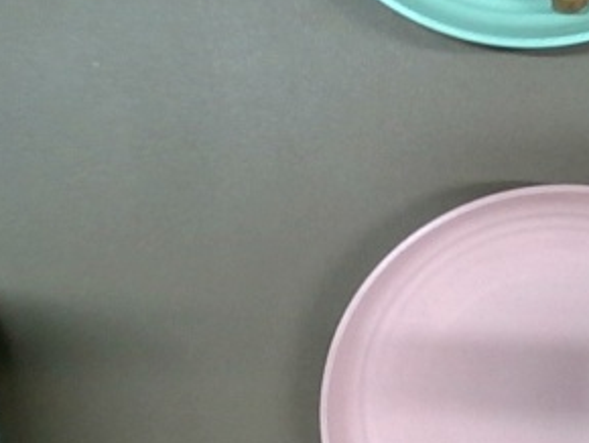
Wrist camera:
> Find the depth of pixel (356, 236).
around 0.340 metres
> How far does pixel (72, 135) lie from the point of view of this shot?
around 0.360 metres
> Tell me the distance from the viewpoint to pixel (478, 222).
around 0.318 metres
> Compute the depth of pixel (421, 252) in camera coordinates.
around 0.324 metres
